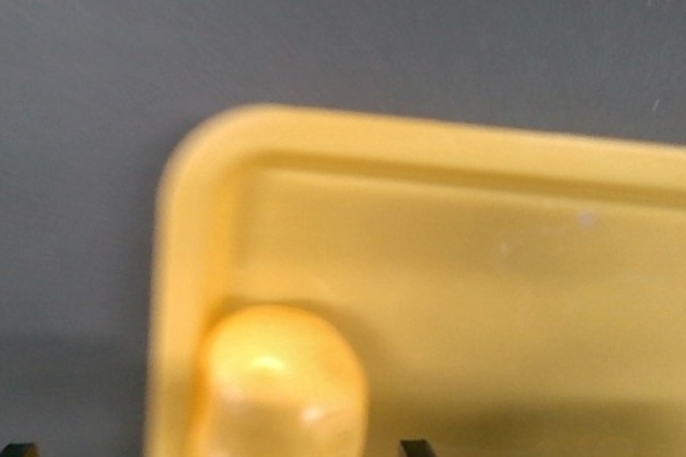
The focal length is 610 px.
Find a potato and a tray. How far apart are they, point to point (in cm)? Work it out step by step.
Potato: pixel (278, 441), depth ≈ 20.5 cm
Tray: pixel (508, 260), depth ≈ 22.7 cm
Offset in the image plane ≈ 10.5 cm
Depth offset = 22.7 − 20.5 = 2.2 cm
Straight-line distance = √(offset in the image plane² + depth offset²) = √(10.5² + 2.2²) = 10.7 cm
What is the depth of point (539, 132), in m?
0.218
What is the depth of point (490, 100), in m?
0.216
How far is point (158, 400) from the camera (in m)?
0.226
